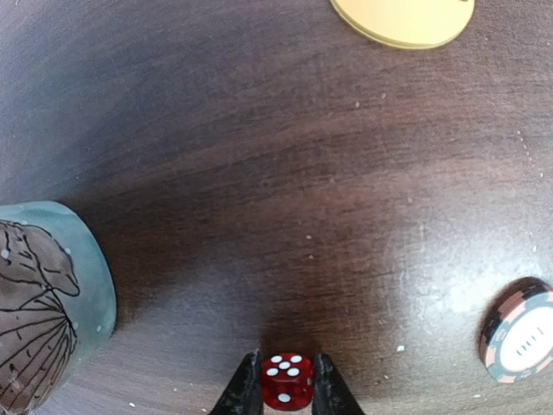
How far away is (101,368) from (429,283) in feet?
0.533

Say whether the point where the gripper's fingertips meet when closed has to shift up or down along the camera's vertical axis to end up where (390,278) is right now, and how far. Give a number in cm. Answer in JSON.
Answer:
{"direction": "up", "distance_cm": 3.3}

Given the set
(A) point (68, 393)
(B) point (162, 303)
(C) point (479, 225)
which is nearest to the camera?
(C) point (479, 225)

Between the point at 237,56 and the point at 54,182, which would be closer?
the point at 237,56

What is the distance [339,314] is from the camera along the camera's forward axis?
0.296ft

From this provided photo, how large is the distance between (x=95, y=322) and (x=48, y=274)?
0.094 feet

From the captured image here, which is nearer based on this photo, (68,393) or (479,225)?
(479,225)

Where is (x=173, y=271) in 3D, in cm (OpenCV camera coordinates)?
(-4.0, 2.0, 9.9)

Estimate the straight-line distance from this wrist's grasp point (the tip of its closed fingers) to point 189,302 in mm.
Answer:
42

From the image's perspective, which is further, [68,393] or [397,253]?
[68,393]

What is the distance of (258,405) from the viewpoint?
85 millimetres

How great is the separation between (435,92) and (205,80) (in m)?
0.071

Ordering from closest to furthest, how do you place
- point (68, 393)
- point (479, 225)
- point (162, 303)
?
point (479, 225), point (162, 303), point (68, 393)

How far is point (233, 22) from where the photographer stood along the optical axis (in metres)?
0.079

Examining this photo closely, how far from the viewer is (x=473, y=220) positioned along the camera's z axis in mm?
77

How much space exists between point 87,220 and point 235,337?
7.8cm

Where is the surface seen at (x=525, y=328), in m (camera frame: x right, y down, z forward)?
(0.084, 0.039, 0.072)

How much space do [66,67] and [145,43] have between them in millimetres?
48

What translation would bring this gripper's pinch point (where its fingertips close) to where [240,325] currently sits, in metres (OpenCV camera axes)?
(-0.016, -0.014, 0.005)

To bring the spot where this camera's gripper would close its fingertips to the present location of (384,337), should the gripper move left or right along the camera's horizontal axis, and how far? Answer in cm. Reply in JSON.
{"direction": "right", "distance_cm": 3.3}

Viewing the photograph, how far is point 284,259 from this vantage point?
0.296ft

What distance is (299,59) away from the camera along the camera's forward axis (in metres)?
0.078

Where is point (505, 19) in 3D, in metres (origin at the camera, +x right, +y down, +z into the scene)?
(0.074, -0.065, 0.062)

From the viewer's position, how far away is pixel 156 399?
11.7cm

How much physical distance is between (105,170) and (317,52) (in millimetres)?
87

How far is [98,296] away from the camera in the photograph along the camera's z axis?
95 mm

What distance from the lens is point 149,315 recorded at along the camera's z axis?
105 millimetres
